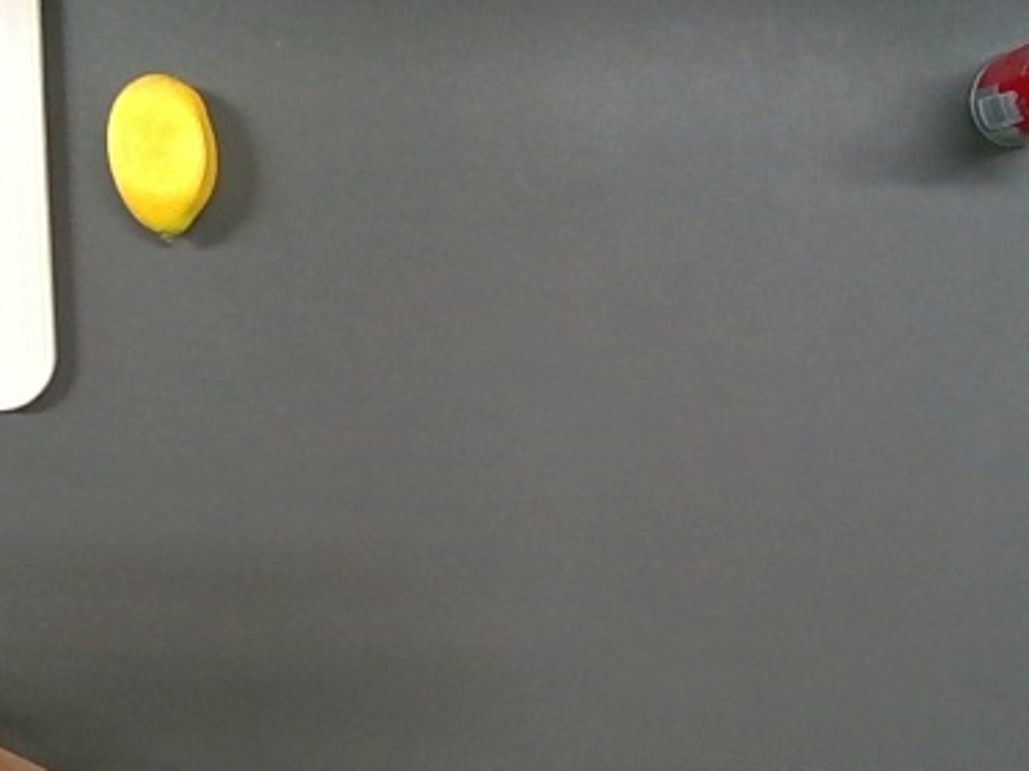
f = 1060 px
- To get the lemon out of the picture by the shortest sideways route, do I slide it right or left?
1. left 2. right
- 1
- Suppose the robot wants the lemon dead centre in its view. Should it rotate the camera left or right?
1. left 2. right
- 1
